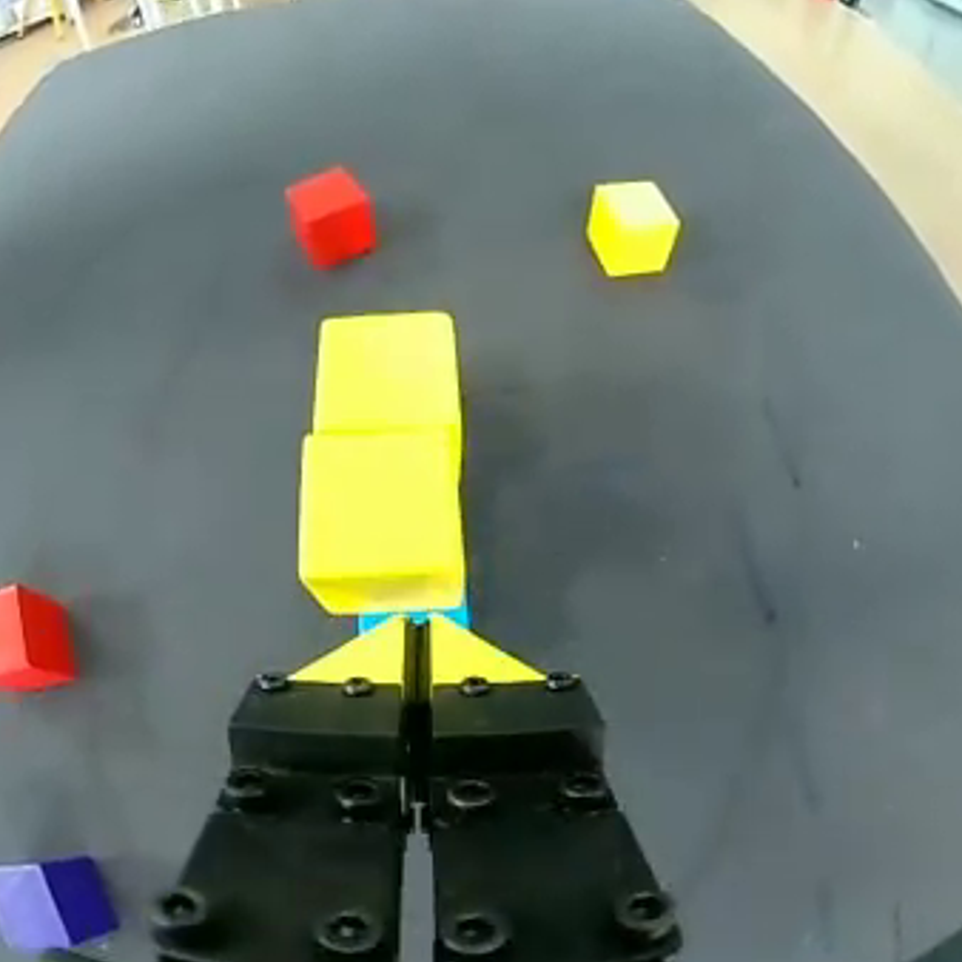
<question>Taking error as where the robot ended minus where it should be, in image x increasing rightward: if it should be at the yellow cube near [633, 226] but ended at the red cube near [328, 209], is the error negative or positive? Answer in JSON.</question>
<answer>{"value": "negative"}</answer>
<question>Suppose the red cube near [328, 209] and a cup placed at the exact middle of the image trade positions. Which way does the red cube near [328, 209] travel, left or right? Answer in JSON.</question>
<answer>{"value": "right"}</answer>
<question>Does moving the yellow cube near [633, 226] to the image centre require increasing its x-coordinate? Answer in JSON.</question>
<answer>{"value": "no"}</answer>
